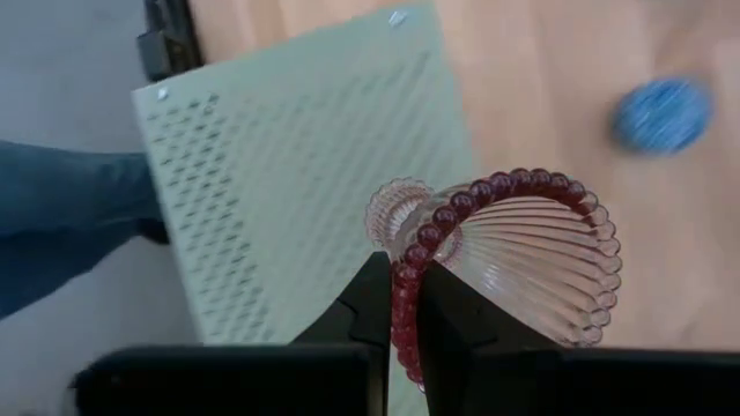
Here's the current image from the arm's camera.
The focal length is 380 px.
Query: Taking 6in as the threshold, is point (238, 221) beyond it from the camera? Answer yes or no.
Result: Yes
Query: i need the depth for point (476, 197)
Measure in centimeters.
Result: Approx. 10cm
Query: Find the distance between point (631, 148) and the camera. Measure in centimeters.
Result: Approx. 35cm
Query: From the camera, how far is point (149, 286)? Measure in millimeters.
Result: Approx. 1359mm
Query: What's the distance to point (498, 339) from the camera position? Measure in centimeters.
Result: Approx. 6cm
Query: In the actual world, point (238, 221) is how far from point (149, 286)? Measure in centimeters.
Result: Approx. 133cm
